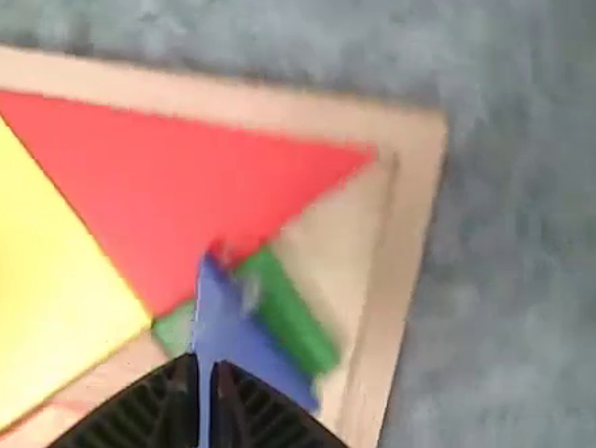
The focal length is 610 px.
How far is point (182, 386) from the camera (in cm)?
11.4
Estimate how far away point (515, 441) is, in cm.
16.7
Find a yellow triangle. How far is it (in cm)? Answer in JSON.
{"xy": [50, 305], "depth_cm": 16.3}
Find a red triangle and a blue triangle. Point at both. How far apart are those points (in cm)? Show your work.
Red triangle: pixel (163, 189), depth: about 15.2 cm
Blue triangle: pixel (227, 332), depth: about 15.4 cm
Difference across the image: about 3.9 cm
Depth difference = 15.4 - 15.2 = 0.2 cm
Distance = sqrt(difference across the image^2 + depth difference^2) = sqrt(3.9^2 + 0.2^2) = 3.9 cm
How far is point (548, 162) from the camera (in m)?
0.151
